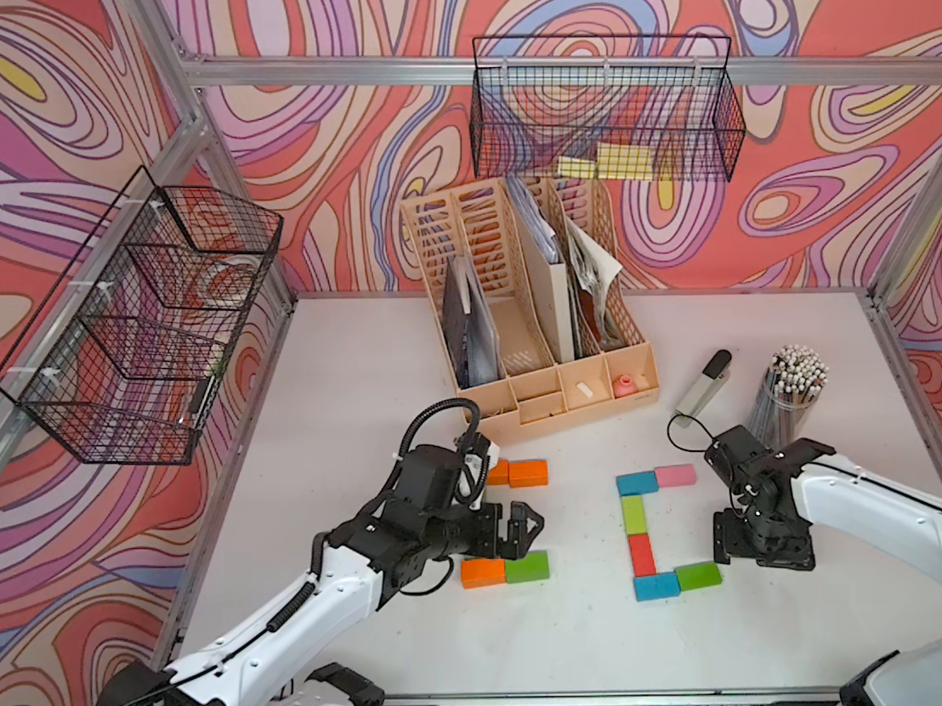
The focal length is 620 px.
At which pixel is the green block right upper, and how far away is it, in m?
(535, 567), 0.876 m
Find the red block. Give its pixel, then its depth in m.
(643, 556), 0.892 m
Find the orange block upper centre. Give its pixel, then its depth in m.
(535, 472), 0.971 m
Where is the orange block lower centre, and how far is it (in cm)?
(475, 574), 86.2 cm
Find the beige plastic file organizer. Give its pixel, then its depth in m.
(540, 333), 1.051 m
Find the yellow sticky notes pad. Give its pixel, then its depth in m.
(598, 166), 0.867 m
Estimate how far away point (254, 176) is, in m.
1.06
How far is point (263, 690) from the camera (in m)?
0.46
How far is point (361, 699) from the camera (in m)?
0.64
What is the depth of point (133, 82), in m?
0.83
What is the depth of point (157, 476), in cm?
88.1
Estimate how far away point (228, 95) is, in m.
0.95
